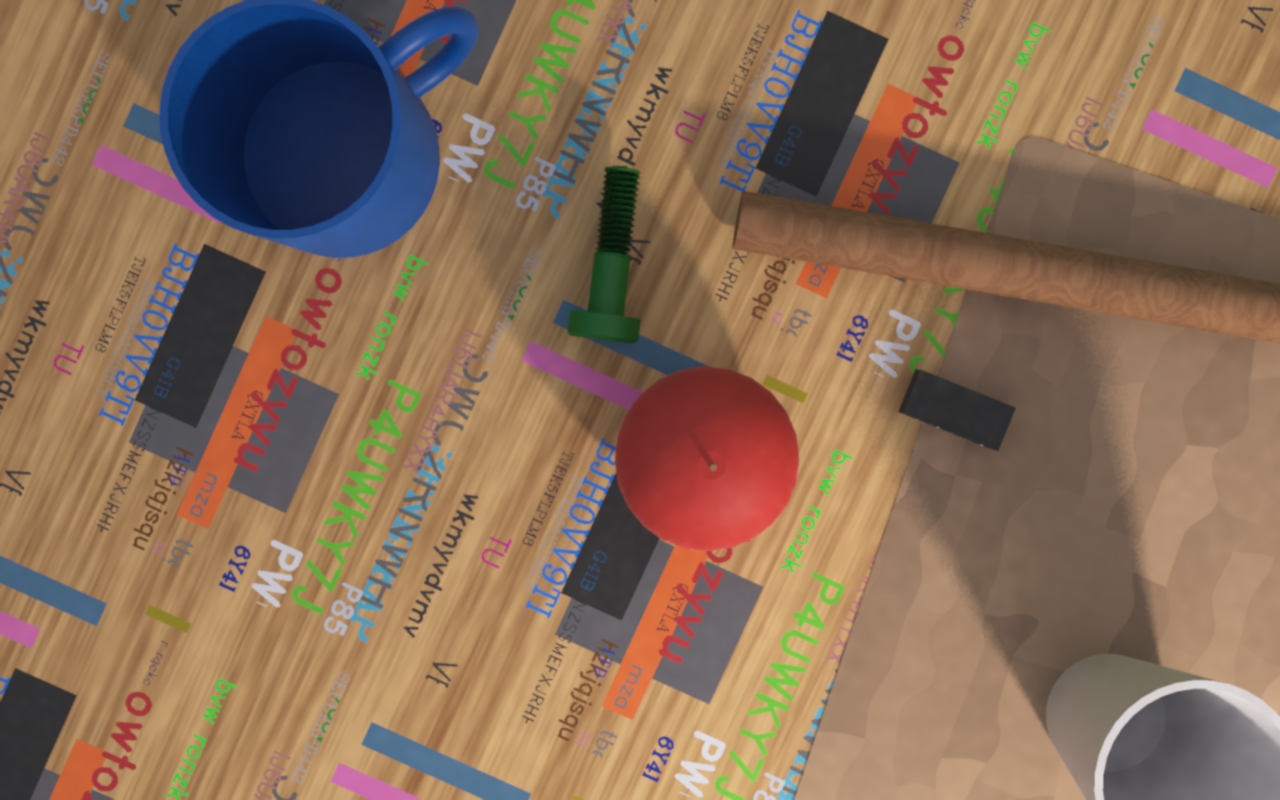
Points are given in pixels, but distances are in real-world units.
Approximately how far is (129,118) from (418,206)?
13.4 centimetres

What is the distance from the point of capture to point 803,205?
55.0 cm

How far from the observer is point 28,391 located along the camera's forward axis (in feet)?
1.873

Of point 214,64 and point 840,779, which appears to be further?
point 840,779

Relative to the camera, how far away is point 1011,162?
570 millimetres

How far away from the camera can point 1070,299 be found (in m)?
0.552

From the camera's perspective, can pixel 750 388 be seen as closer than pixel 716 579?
Yes

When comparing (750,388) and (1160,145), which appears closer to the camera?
(750,388)

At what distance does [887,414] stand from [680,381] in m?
0.107

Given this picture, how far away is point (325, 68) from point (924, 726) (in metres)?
0.387

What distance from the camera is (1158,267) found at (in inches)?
21.71

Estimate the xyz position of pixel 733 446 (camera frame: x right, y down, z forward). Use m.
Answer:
(0.036, 0.018, 0.506)

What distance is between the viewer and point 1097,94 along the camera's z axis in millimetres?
570

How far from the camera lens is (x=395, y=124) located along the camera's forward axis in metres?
0.472

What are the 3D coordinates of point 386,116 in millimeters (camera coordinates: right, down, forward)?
(-109, -122, 564)

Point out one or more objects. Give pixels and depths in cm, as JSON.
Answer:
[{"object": "mug", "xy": [308, 123], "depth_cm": 56.4}, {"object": "block", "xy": [957, 409], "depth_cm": 56.3}]

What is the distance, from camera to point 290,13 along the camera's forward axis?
48.2cm

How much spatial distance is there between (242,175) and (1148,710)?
455 millimetres
